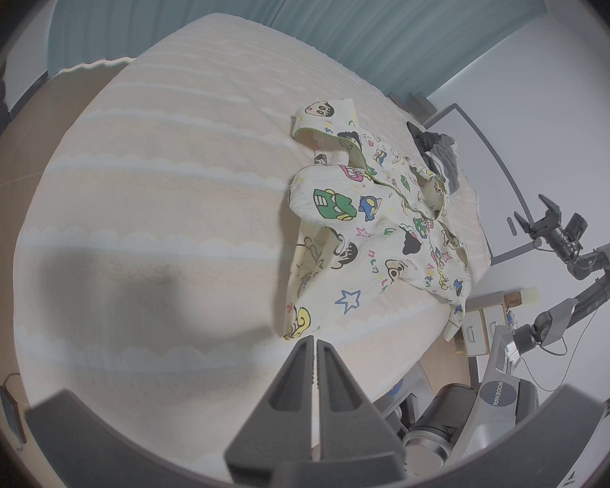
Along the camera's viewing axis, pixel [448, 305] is 296 millimeters out.
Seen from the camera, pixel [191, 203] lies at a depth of 134 millimeters.
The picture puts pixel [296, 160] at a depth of 218 millimeters.
